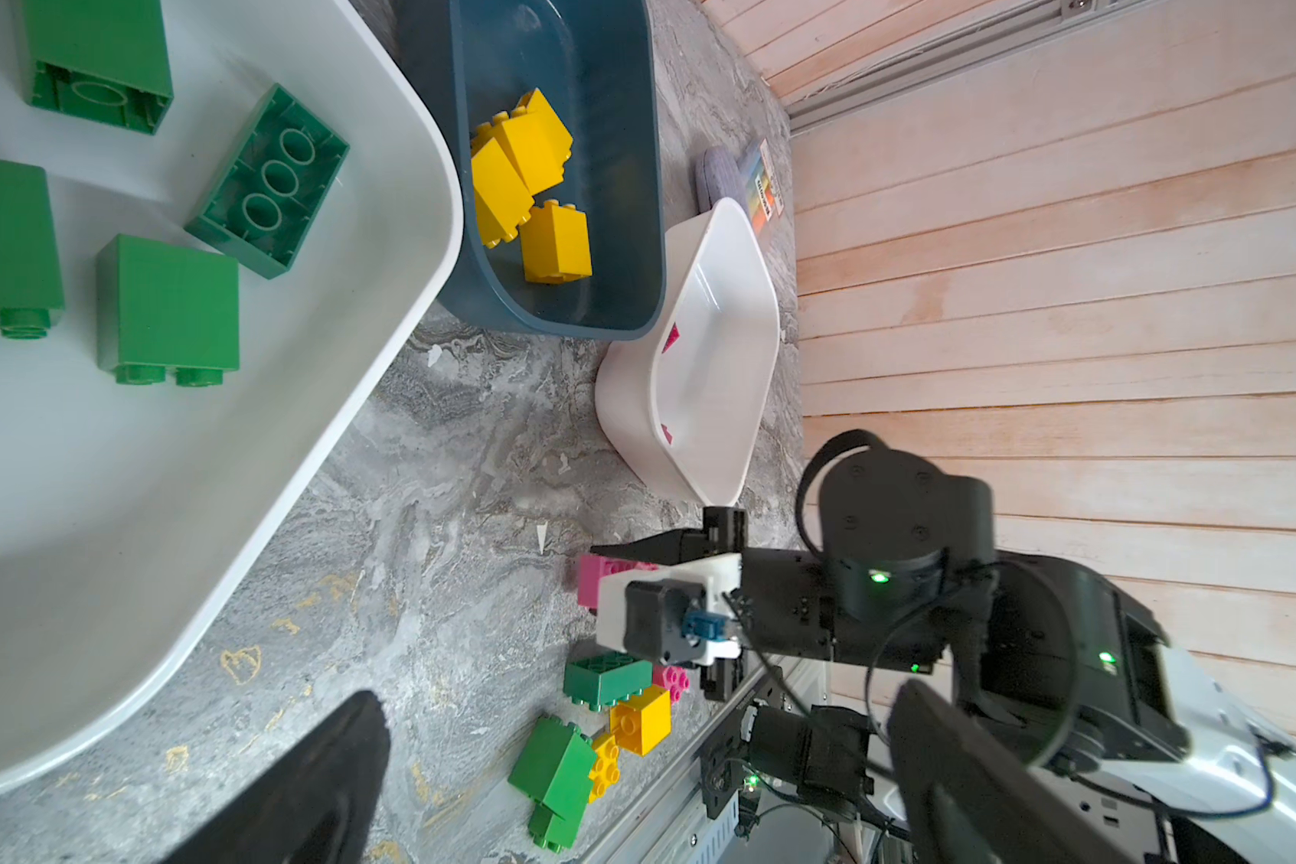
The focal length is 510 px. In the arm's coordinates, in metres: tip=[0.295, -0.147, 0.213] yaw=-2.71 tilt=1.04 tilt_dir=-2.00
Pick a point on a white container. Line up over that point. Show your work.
White container: at (102, 498)
Going straight down, the gripper lands at: (244, 592)
Offset right in the image ~ -0.045 m
Offset up in the image ~ 0.037 m
Image right, in the arm's axes = (cos(yaw), sin(yaw)) = (cos(-2.71), sin(-2.71)) = (-0.908, -0.418)
Image up, in the arm's axes = (-sin(yaw), cos(yaw)) = (0.418, -0.908)
Move = offset right * image right + offset up * image up = -0.045 * (-0.908, -0.418) + 0.037 * (0.418, -0.908) = (0.056, -0.015) m
Target = tip + move = (0.295, -0.147) + (0.056, -0.015) = (0.351, -0.162) m
Distance to move = sqrt(0.056**2 + (-0.015)**2) = 0.058 m
Lined up before moving (within 0.02 m)? 0.058 >= 0.02, so no
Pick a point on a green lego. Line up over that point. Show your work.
Green lego: at (266, 196)
Going straight down, the gripper lands at: (244, 592)
Offset right in the image ~ -0.013 m, after correcting for the viewing angle (in raw pixels, the point is right of the landing spot)
Offset up in the image ~ 0.148 m
Image right, in the arm's axes = (cos(yaw), sin(yaw)) = (cos(-2.71), sin(-2.71)) = (-0.908, -0.418)
Image up, in the arm's axes = (-sin(yaw), cos(yaw)) = (0.418, -0.908)
Move = offset right * image right + offset up * image up = -0.013 * (-0.908, -0.418) + 0.148 * (0.418, -0.908) = (0.074, -0.129) m
Target = tip + move = (0.295, -0.147) + (0.074, -0.129) = (0.369, -0.276) m
Distance to move = sqrt(0.074**2 + (-0.129)**2) = 0.149 m
Lined up before moving (within 0.02 m)? 0.149 >= 0.02, so no
